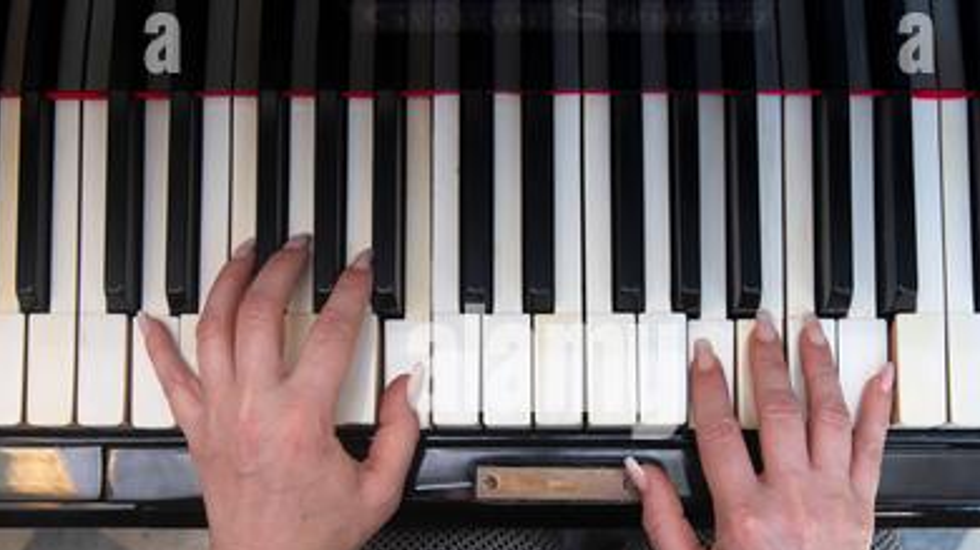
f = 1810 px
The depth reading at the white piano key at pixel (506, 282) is 79.4 centimeters.
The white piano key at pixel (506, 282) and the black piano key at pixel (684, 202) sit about 8.5 centimeters from each other.
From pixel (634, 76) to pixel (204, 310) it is 21.3 centimeters.
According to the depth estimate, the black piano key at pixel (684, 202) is 79.1 centimeters from the camera.
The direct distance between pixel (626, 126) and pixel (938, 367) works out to 17.3 centimeters.
